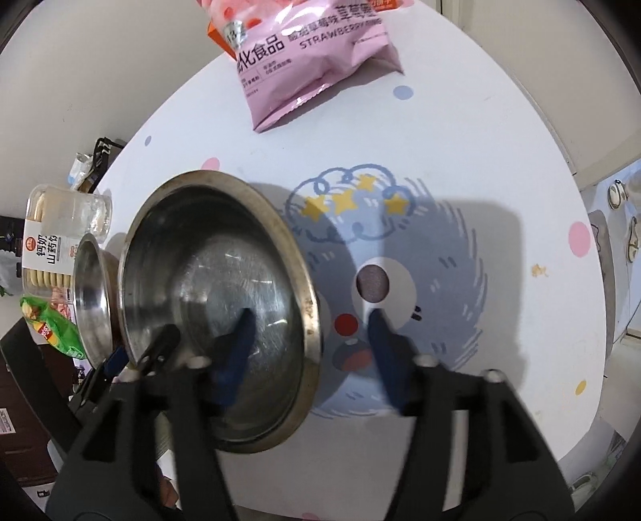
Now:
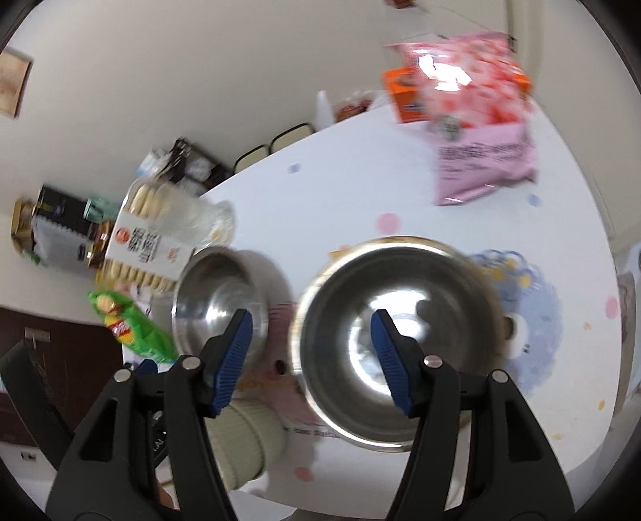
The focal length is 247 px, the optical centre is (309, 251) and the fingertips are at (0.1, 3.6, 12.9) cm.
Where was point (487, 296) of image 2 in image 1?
[272, 233]
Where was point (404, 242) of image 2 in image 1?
[179, 183]
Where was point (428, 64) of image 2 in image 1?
out of view
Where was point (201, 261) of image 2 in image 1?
[82, 253]
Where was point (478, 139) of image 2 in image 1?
[267, 33]
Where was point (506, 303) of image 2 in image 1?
[364, 243]
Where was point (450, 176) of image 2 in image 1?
[251, 89]
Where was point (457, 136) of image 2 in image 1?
[244, 40]
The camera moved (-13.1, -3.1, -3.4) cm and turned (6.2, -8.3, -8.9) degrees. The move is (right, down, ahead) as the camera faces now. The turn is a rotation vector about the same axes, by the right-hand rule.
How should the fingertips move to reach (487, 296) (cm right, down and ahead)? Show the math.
Match in image 1: (272, 233)
Lens distortion: too large to triangulate
Depth by eye ≈ 14.4 cm
Right of the camera ≈ 13.0 cm
Down from the camera ≈ 3.3 cm
Offset = (right, down, depth) - fingertips = (13.0, 3.3, 14.4) - (0.1, 3.6, 12.9) = (12.9, -0.3, 1.5) cm
Between the fingers? no
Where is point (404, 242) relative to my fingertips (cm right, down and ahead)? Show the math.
Match in image 1: (179, 183)
Lens distortion: too large to triangulate
Depth by eye ≈ 18.4 cm
Right of the camera ≈ 7.4 cm
Down from the camera ≈ -0.7 cm
Offset = (right, down, depth) - fingertips = (7.4, -0.7, 18.4) - (0.1, 3.6, 12.9) = (7.3, -4.3, 5.5) cm
Between the fingers? no
